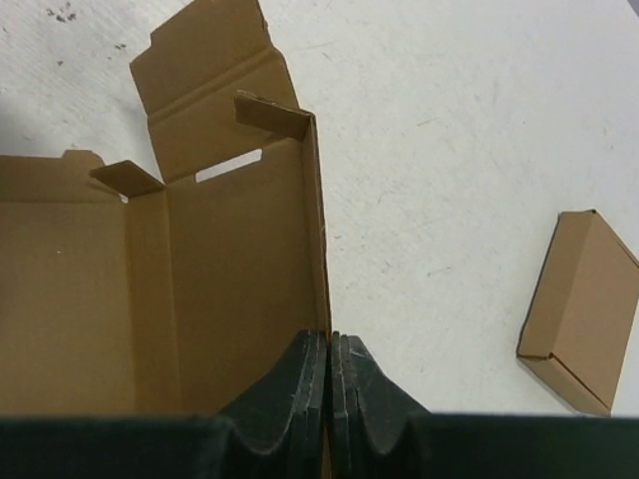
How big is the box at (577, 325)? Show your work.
Actual size ≈ 13.8 cm
Edges: (560, 395), (604, 220)
Apparent size = √((604 - 560)² + (395 - 220)²) = 180 px
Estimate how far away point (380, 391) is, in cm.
9.0
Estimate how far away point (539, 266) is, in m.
0.38
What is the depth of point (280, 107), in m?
0.15
